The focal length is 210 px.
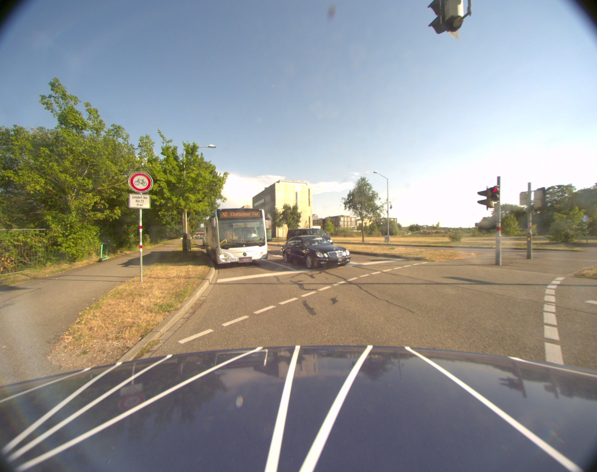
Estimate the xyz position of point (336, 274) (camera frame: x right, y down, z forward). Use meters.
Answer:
(1.52, 1.51, 8.43)

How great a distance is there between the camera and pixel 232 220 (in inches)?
407

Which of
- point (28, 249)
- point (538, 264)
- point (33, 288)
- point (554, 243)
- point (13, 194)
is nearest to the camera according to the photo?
point (33, 288)

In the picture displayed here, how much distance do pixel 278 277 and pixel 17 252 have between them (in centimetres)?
1146

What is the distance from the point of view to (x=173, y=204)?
1337 cm

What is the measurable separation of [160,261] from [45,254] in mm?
4779

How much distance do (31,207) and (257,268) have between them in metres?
12.6

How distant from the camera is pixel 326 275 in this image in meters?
8.10

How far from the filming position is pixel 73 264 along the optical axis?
10895 mm

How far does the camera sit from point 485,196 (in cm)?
860

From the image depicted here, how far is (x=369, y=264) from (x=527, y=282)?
5277 mm

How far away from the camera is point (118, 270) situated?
1023 cm

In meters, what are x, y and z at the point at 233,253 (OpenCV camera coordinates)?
(-3.06, 0.83, 10.11)

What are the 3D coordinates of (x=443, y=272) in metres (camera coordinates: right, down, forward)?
(5.57, 1.39, 8.17)

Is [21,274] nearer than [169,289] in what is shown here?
No

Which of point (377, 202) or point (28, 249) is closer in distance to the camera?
point (28, 249)

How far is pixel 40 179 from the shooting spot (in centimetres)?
941

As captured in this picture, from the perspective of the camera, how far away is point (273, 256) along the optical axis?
53.5ft

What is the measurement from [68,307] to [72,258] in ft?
26.9

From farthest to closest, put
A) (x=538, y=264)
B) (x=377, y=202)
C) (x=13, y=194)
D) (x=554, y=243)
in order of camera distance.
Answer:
(x=377, y=202), (x=554, y=243), (x=13, y=194), (x=538, y=264)

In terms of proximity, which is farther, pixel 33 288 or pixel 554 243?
pixel 554 243

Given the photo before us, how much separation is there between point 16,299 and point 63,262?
617 cm

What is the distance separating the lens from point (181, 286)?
21.5 feet
